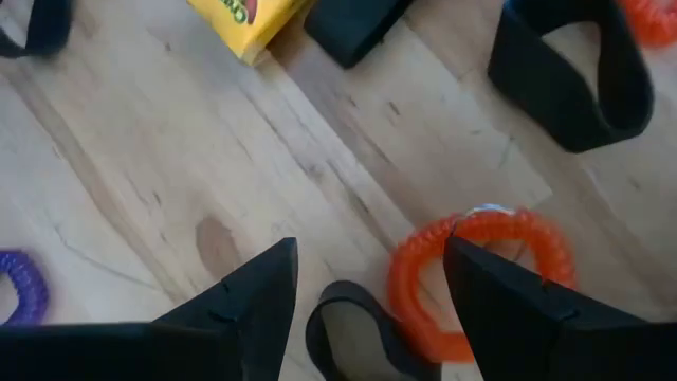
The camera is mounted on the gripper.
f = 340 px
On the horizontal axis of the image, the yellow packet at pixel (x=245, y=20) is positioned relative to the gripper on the left.
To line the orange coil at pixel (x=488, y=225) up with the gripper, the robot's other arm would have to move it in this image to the left.
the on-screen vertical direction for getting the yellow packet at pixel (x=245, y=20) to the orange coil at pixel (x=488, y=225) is down
